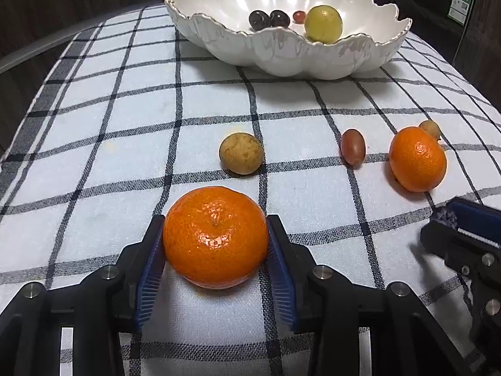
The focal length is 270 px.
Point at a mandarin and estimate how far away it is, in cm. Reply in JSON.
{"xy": [214, 233], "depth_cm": 9.7}
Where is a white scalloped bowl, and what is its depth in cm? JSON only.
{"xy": [229, 37], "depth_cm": 19.7}
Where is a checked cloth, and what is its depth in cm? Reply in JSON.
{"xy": [129, 120], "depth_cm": 21.1}
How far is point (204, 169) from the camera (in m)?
0.176
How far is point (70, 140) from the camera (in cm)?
19.7
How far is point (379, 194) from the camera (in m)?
0.153
